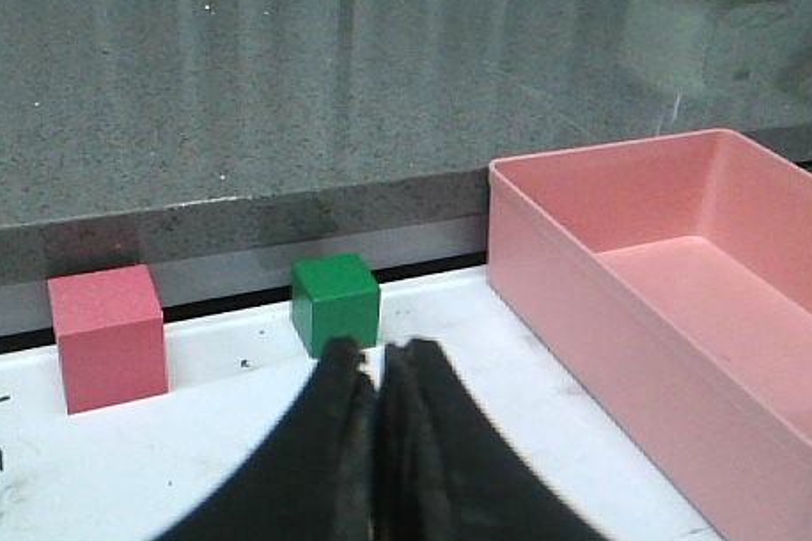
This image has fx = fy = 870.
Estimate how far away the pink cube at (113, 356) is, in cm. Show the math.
Real size ~ 8.1 cm
Endpoints: (100, 272), (121, 402)
Apparent size = sqrt((121 - 100)**2 + (402 - 272)**2) = 132 px
Distance from the camera = focal length * real size / apparent size = 870 * 8.1 / 132 = 53.4 cm
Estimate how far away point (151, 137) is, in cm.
65.5
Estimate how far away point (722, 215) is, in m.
0.750
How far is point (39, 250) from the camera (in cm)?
54.9
